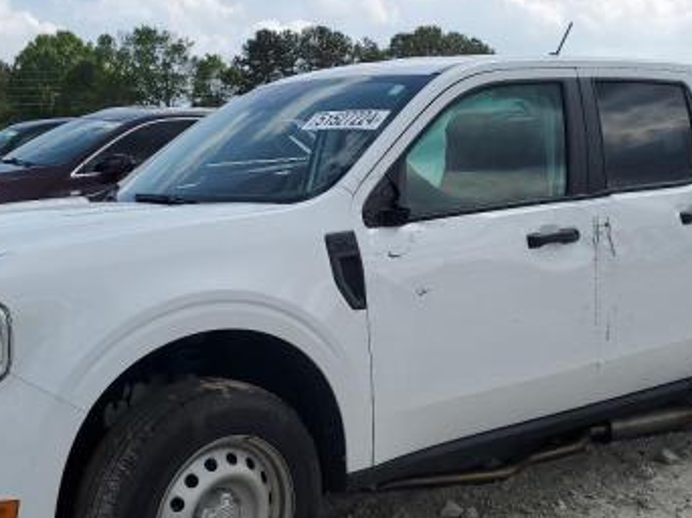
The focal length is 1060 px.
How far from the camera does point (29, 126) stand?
1515 centimetres

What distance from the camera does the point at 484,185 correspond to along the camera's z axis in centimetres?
400

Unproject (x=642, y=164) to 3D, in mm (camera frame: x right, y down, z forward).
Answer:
(1261, -398, 4562)

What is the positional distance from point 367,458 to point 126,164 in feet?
20.9

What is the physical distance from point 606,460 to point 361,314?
2091 mm

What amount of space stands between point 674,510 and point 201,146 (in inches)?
98.8

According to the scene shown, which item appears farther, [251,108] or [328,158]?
[251,108]

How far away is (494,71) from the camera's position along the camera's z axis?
4113 millimetres

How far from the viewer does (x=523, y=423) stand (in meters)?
4.08

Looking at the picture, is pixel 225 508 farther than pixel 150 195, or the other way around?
pixel 150 195

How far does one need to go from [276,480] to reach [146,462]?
1.71ft

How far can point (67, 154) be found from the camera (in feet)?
32.8

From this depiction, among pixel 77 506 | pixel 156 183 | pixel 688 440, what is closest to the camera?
pixel 77 506

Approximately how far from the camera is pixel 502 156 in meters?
4.10

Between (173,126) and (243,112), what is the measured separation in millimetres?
5961

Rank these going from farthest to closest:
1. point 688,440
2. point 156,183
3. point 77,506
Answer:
1. point 688,440
2. point 156,183
3. point 77,506

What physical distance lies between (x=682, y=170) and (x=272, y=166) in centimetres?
193

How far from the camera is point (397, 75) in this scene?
4087 mm

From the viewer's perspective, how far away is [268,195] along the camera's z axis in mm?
3766

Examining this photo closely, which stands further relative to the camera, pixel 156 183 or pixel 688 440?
pixel 688 440

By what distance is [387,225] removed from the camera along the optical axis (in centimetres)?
363

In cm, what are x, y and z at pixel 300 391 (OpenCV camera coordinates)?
(-15, 45, 357)

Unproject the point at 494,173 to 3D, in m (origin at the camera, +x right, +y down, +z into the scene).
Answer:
(0.56, -0.32, 4.05)
